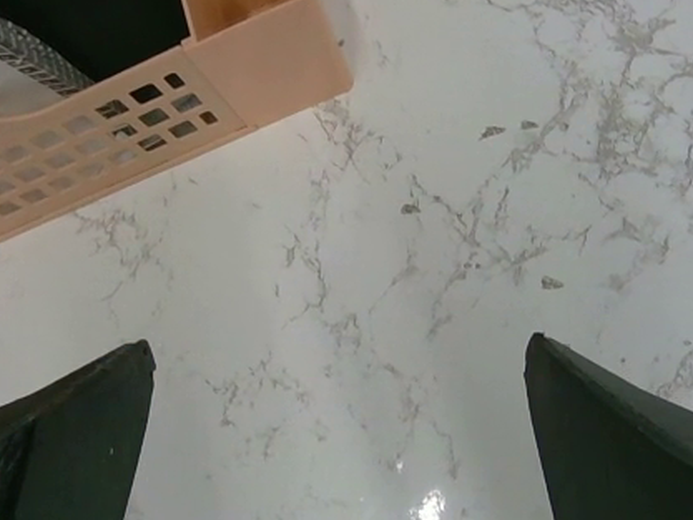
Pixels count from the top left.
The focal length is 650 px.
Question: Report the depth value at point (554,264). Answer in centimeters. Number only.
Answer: 33.7

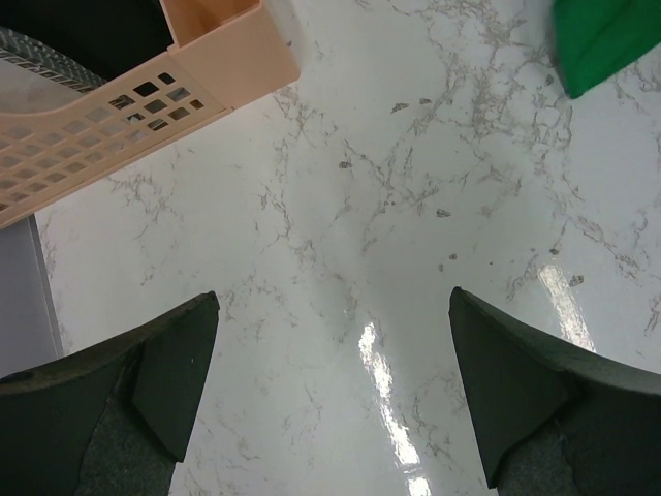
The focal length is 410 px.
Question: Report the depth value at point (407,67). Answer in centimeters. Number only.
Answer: 32.3

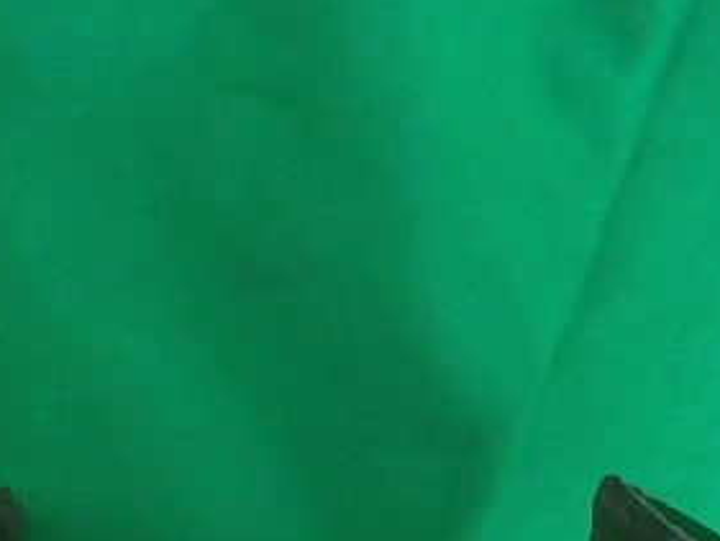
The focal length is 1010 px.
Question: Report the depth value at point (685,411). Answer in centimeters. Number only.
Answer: 17.8

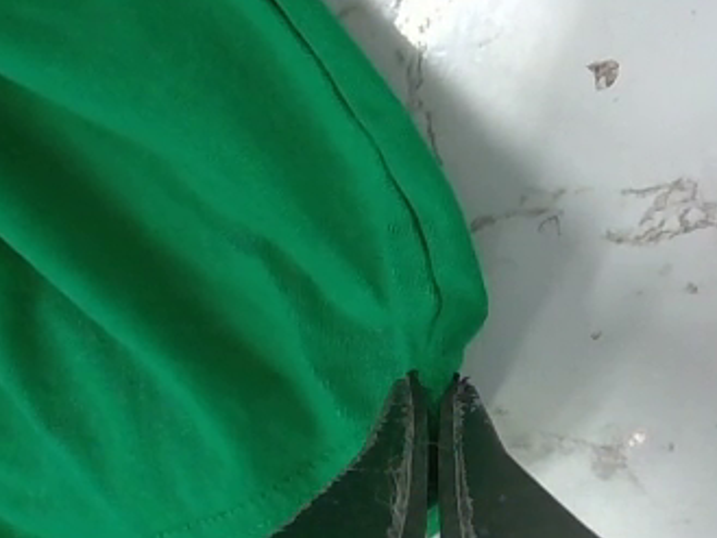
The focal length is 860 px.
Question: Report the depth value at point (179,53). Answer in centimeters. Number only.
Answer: 17.4

